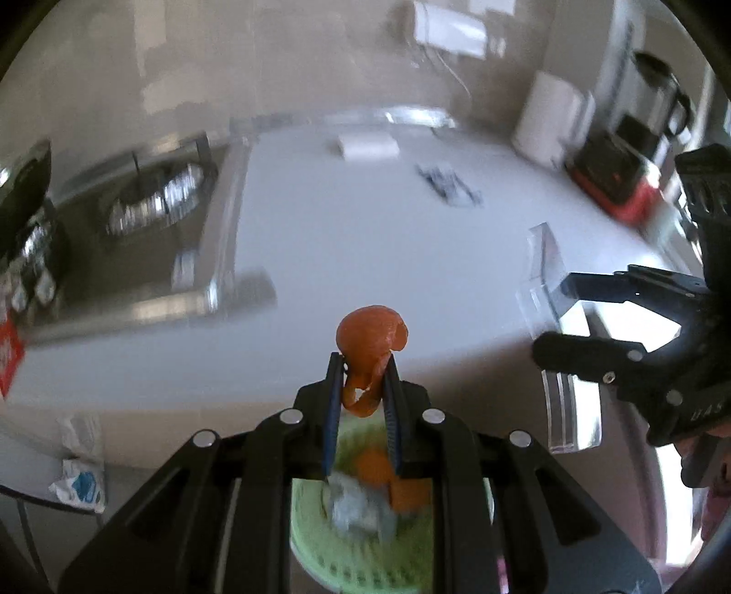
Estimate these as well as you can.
Tell me the distance from the viewpoint to pixel column 318, row 415. Round it.
0.08 m.
Which lies at the greater depth: pixel column 226, row 226 or pixel column 321, row 129?
Pixel column 321, row 129.
Find the real distance, not the image one, between pixel column 226, row 226 and pixel column 417, row 374. Round it.
0.27 m.
quick q: pixel column 305, row 266 under 0.42 m from the cam?
Yes.
So how far is pixel column 252, row 85 from pixel column 318, row 415? Round it.
0.64 m.
Please compare pixel column 417, row 374 and pixel column 252, row 85 and say which is nearer to the camera.
Pixel column 417, row 374.
Pixel column 212, row 133 is how far from the camera? Round it.
0.49 m.
how far apart pixel column 305, row 266 and pixel column 212, row 133
Round it.
0.49 m.
